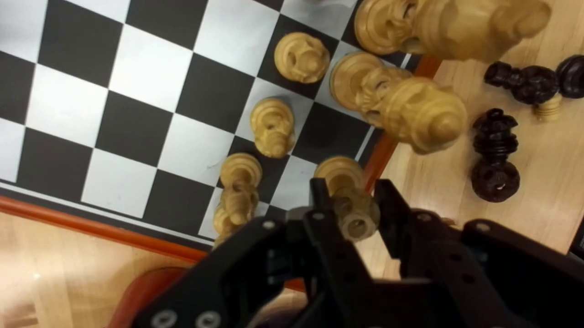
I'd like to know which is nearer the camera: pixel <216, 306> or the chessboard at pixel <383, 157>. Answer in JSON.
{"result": "pixel <216, 306>"}
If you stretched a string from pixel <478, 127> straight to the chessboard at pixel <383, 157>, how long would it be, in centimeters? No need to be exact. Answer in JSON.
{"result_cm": 7}
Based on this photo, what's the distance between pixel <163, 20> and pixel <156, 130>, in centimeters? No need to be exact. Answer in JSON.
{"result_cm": 7}
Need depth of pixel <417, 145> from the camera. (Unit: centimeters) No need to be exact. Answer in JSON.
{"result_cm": 13}
